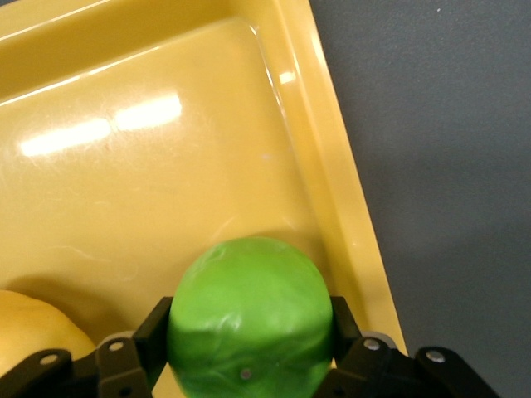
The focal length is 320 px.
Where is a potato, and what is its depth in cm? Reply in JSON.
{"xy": [33, 332], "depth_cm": 14.4}
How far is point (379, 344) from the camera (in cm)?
10.9
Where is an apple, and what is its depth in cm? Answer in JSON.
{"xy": [249, 319], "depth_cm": 11.1}
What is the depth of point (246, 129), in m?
0.167
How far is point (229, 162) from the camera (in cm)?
16.9
